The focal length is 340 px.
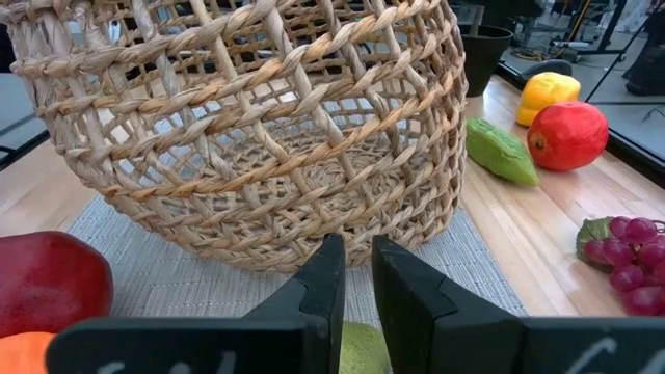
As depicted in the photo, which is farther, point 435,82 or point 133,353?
point 435,82

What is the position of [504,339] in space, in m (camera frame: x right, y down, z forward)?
(0.021, 0.018, 0.041)

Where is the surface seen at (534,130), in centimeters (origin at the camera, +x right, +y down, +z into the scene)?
(23.7, -6.6, 38.8)

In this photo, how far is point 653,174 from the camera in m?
0.371

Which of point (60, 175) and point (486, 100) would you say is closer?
point (60, 175)

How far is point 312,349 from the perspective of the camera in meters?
0.039

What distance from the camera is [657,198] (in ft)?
1.134

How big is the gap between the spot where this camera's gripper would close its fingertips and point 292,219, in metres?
0.057

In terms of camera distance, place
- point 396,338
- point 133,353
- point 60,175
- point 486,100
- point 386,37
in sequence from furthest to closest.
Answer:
point 486,100, point 60,175, point 386,37, point 396,338, point 133,353

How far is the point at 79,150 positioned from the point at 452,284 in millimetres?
154

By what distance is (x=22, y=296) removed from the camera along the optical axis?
0.158 meters

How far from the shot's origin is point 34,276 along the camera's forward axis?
165 mm

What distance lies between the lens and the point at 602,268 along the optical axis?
0.264 meters

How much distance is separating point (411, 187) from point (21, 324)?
19.3 cm

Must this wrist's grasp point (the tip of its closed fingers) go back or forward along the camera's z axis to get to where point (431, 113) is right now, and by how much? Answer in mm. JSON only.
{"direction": "forward", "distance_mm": 47}

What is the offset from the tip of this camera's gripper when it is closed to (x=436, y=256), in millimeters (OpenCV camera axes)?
(76, 37, 163)

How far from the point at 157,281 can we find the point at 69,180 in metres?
0.190

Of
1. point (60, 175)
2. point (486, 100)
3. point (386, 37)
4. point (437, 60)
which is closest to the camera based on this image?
point (386, 37)

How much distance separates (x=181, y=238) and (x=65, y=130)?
66 millimetres

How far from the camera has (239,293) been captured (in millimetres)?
240

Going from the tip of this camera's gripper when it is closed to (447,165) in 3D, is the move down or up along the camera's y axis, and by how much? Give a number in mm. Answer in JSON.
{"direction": "up", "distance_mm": 30}

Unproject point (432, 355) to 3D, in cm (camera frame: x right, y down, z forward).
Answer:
(1.9, 3.1, 6.1)

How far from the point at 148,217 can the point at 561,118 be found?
40.1cm

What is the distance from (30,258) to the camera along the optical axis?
171mm

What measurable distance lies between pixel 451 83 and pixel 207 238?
0.139 m

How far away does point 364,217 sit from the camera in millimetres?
159

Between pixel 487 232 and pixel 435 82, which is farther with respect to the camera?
pixel 487 232
